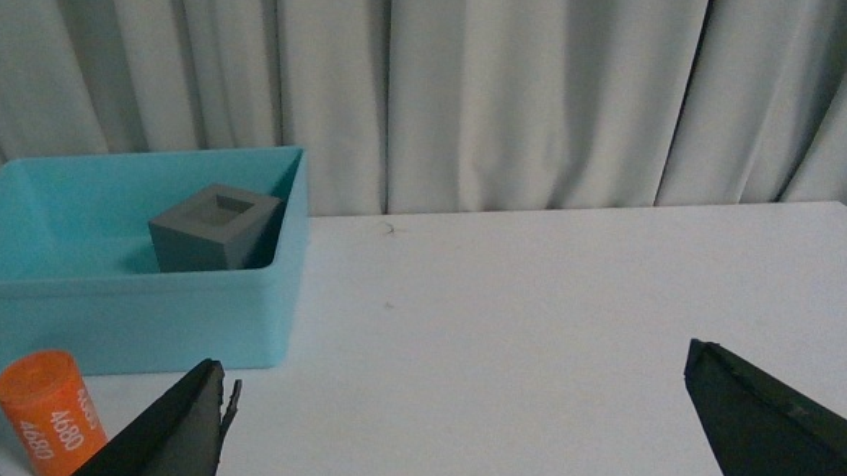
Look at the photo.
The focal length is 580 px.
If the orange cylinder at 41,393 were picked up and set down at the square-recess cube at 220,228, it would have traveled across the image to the right.
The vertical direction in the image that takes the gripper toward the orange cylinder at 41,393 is down.
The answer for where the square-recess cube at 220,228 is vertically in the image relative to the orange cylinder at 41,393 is up.
